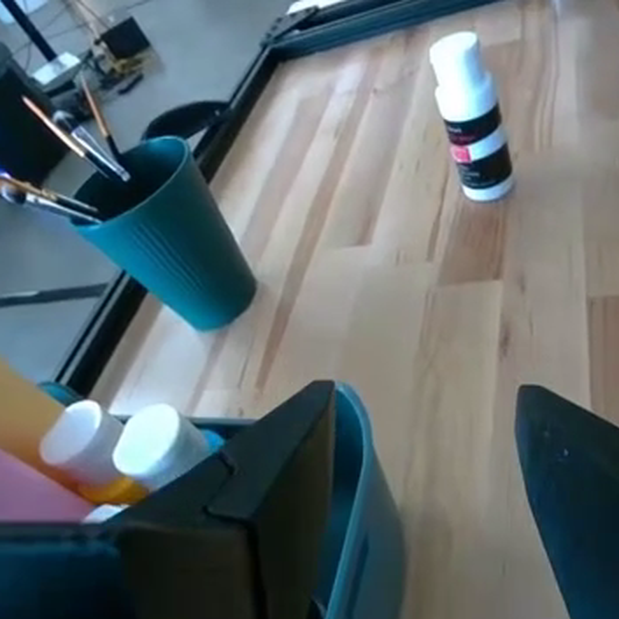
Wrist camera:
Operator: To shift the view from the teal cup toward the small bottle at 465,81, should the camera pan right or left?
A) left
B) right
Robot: B
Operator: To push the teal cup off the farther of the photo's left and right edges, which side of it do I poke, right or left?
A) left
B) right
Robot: A
